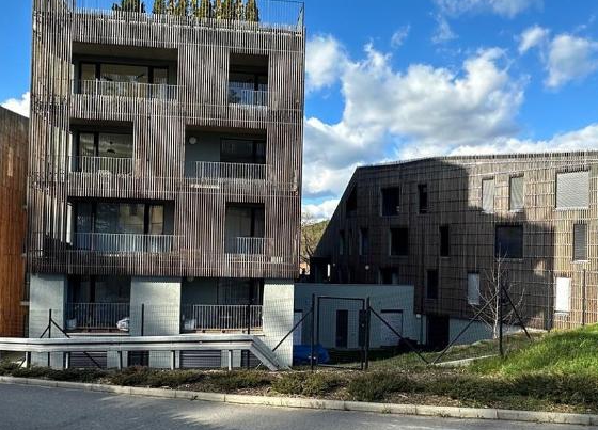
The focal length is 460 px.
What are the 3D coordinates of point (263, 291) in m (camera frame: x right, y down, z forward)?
(-1.53, 3.26, 18.69)

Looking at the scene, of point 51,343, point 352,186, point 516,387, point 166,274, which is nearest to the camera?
point 516,387

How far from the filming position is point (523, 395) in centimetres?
737

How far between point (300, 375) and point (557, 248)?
818 inches

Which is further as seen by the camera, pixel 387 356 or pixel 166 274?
pixel 387 356

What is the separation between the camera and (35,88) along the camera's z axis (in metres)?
18.1

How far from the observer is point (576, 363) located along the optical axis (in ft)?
29.5

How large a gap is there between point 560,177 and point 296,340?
53.6 feet

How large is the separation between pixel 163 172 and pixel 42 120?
513 centimetres

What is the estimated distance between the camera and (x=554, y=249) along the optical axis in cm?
2468

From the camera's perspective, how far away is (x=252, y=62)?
20.3m

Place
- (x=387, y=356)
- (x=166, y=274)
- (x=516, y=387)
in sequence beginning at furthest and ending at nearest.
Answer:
(x=387, y=356), (x=166, y=274), (x=516, y=387)

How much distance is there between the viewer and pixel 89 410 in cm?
763

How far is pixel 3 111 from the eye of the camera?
24.0m

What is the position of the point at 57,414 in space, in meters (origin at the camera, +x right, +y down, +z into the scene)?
(-4.19, 3.46, 7.34)

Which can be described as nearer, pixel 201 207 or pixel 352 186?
pixel 201 207

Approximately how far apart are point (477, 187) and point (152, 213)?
1854 cm

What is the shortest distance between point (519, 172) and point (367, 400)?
22302mm

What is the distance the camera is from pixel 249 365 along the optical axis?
16.6m

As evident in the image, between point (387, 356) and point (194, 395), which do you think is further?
point (387, 356)

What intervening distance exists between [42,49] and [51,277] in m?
9.00

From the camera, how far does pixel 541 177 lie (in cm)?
2570

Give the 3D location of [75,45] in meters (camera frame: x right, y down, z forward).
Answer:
(-9.10, -6.75, 18.83)
